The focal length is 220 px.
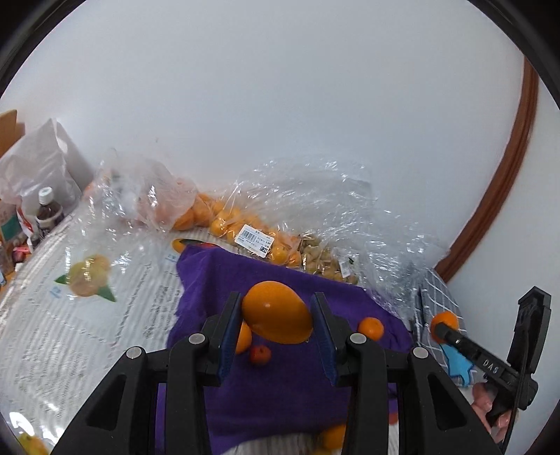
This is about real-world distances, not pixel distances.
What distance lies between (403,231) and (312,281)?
173 millimetres

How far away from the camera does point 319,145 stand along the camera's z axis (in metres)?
0.377

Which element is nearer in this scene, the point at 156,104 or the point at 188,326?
the point at 188,326

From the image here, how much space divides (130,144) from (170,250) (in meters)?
0.261

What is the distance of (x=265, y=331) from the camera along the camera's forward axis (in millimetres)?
109

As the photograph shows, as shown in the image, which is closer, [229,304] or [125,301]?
[229,304]

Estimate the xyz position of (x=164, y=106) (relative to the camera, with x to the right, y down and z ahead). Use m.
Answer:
(-0.210, -0.254, 0.302)

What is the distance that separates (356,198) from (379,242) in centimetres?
10.0

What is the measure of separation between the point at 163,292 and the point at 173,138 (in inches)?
11.34

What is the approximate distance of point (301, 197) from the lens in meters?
0.400

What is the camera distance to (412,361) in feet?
0.198

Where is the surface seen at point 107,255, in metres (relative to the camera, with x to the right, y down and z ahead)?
(-0.214, 0.016, 0.210)

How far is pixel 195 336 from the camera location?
0.078 metres

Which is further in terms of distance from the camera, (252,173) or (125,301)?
(252,173)

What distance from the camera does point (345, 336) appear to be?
8.1cm

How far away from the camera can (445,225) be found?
51.1 cm

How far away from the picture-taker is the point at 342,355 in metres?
0.072

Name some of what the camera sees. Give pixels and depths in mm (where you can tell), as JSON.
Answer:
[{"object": "smooth oval orange fruit", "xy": [275, 311], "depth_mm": 107}, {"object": "purple towel", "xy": [280, 392], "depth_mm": 181}, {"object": "bottle", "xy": [47, 210]}, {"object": "small red fruit", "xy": [259, 354], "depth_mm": 194}]
